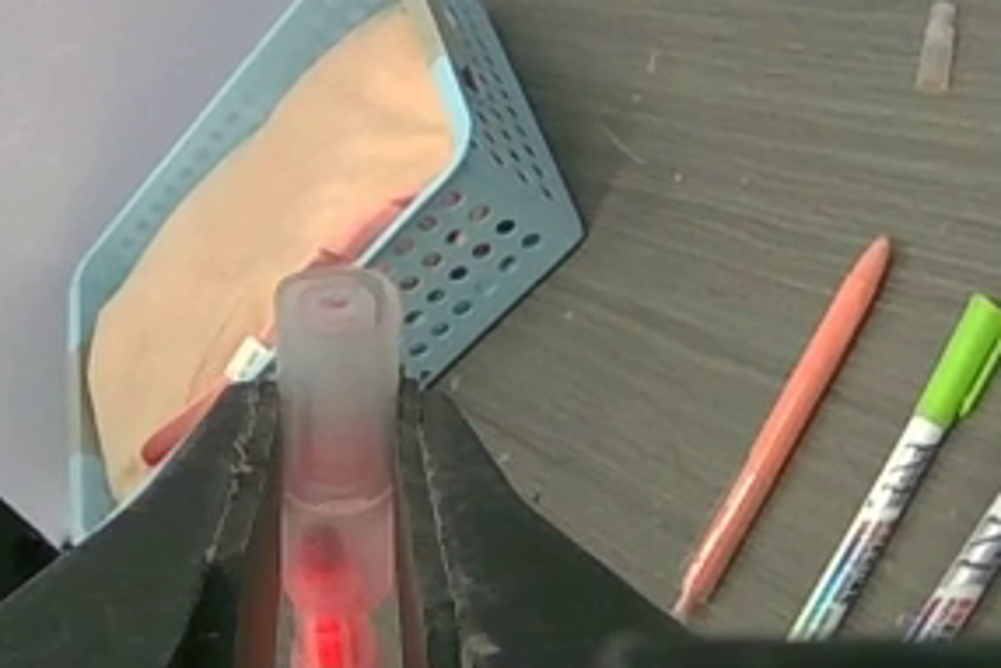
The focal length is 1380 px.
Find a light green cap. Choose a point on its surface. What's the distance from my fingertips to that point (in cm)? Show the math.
Where the fingertips would meet: pixel (328, 405), depth ~ 14.9 cm
Light green cap: pixel (978, 344), depth ~ 41.0 cm
Ahead = object depth - fingertip depth = 41.0 - 14.9 = 26.1 cm
Right of the fingertips ~ 19.1 cm
Down from the fingertips ~ 1.3 cm
Total distance = sqrt(ahead**2 + right**2 + down**2) = sqrt(26.1**2 + 19.1**2 + 1.3**2) = 32.4 cm
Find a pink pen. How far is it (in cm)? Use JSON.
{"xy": [334, 313], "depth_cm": 14.1}
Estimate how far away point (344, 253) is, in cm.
57.0
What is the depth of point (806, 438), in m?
0.46
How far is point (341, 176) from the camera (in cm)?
62.7
